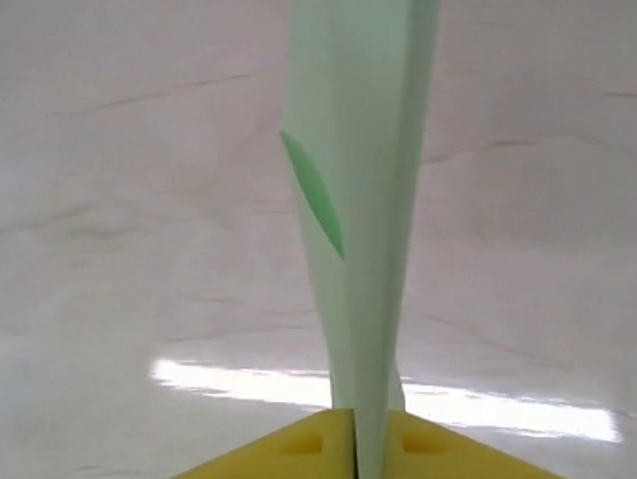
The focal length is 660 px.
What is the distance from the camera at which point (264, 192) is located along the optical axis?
0.836ft

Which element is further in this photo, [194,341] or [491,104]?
[194,341]

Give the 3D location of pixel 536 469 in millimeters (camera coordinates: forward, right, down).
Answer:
(72, 24, 25)

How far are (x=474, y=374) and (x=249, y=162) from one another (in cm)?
11.8

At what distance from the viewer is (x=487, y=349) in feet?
0.804

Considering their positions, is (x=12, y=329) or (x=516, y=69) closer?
(x=516, y=69)

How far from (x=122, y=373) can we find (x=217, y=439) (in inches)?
1.95

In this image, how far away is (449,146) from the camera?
0.233 meters

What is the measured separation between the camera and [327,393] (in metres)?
0.266

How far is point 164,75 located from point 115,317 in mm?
103

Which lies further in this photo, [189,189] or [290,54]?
[189,189]

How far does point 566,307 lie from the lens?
0.769 ft

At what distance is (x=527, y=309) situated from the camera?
238 millimetres

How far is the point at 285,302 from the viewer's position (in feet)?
0.859

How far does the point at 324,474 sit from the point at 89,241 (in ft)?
0.751

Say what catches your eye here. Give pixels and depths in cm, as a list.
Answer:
- paper plane [372, 47]: 23.5 cm

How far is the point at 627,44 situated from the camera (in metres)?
0.211

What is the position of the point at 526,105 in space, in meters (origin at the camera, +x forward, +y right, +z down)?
(0.224, 0.073, -0.047)
